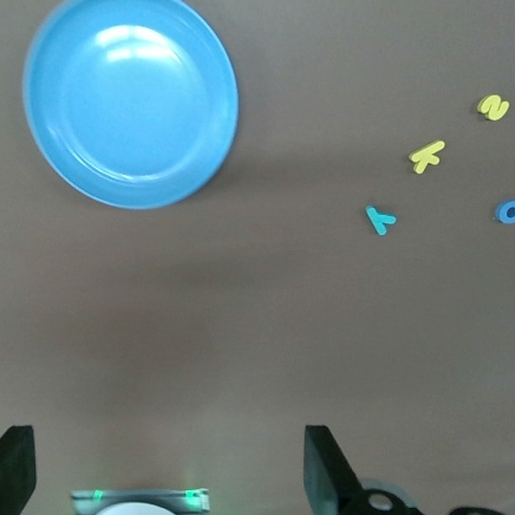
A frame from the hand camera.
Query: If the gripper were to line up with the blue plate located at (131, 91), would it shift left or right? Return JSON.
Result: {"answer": "left"}
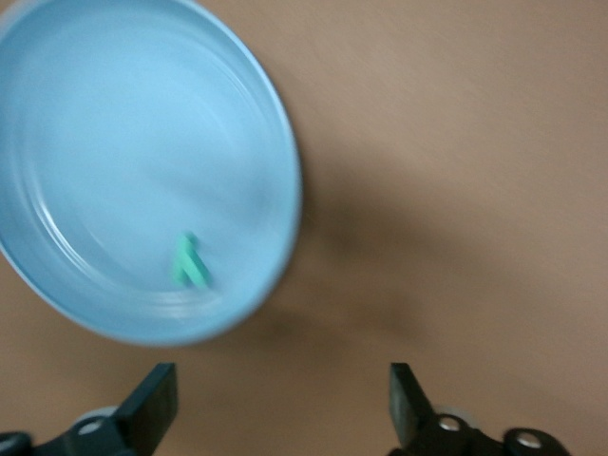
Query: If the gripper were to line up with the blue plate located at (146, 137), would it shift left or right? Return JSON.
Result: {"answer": "left"}
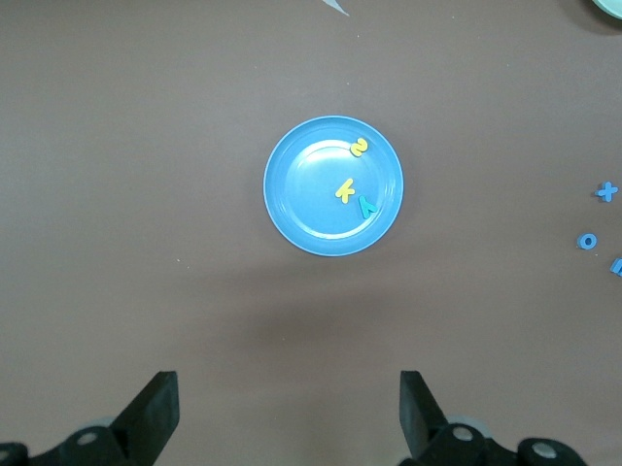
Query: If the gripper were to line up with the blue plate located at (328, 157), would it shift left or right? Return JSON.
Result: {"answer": "right"}
